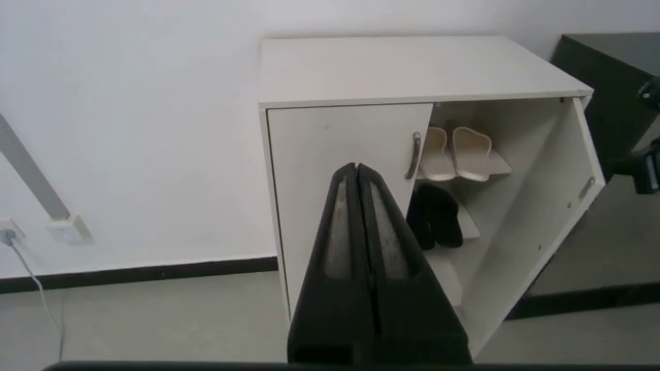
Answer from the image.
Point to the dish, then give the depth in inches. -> I can't spot any dish.
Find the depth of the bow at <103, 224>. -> I can't find the bow in this picture.
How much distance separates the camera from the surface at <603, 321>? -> about 45.0 in
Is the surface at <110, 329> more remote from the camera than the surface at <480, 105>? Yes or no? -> yes
